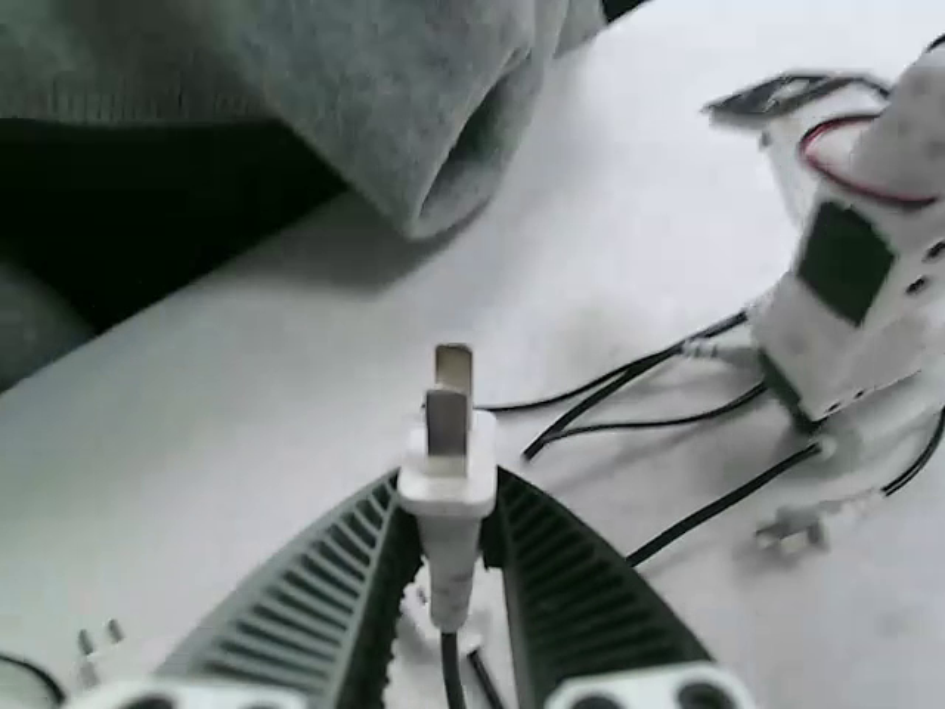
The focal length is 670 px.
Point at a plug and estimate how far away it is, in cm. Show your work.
Position in the image: (448, 479)
Opposite edges: (398, 475), (494, 499)
Size in the image = √((494 - 398)² + (499 - 475)²) = 99 px
True size ≈ 1.7 cm
Depth = focal length × true size / size in the image = 670 × 1.7 / 99 = 11.5 cm
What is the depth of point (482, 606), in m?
0.258
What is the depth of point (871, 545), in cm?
23.5
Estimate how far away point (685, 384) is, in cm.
28.7
